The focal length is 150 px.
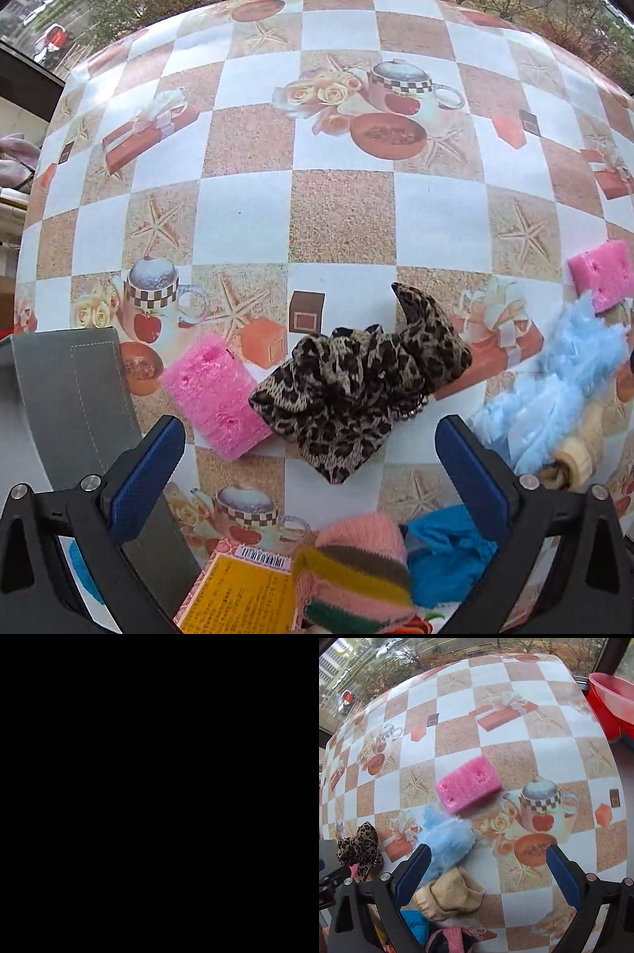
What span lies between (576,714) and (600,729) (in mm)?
48

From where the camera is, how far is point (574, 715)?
180 mm

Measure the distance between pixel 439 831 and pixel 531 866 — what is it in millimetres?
124

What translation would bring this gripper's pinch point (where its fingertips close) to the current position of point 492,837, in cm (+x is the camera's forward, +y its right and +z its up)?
(5.2, 0.8, -0.8)

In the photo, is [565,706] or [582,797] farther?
[565,706]

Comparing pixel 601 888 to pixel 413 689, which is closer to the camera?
pixel 601 888

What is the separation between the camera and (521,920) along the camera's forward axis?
148 mm

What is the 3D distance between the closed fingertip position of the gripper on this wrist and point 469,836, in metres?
0.054

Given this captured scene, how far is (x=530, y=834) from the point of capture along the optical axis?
0.170m

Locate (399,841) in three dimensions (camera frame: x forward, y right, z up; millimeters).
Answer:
(206, -122, -70)

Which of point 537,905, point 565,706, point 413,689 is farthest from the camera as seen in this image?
point 413,689

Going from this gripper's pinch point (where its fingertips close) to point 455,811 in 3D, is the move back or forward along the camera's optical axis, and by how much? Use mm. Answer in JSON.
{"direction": "forward", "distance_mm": 49}

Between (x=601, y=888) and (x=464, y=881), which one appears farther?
(x=464, y=881)

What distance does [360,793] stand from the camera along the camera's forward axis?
0.800 feet

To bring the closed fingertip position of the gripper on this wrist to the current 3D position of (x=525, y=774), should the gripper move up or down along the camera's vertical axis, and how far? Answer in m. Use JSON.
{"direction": "up", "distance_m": 0.071}

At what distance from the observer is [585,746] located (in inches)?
6.65

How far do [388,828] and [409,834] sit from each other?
49 mm

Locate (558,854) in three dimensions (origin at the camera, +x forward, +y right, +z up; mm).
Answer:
(83, 55, -39)

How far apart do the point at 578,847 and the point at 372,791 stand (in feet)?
1.143

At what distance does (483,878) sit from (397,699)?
0.397 metres

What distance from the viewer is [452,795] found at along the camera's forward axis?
0.176 m

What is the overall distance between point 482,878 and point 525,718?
0.235 metres

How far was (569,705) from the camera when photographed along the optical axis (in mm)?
184

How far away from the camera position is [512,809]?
0.179m

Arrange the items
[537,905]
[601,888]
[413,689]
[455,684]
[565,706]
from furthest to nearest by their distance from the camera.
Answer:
[413,689], [455,684], [565,706], [537,905], [601,888]

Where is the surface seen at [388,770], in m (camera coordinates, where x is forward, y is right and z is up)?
(0.233, -0.159, 0.047)

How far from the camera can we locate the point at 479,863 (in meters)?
0.176
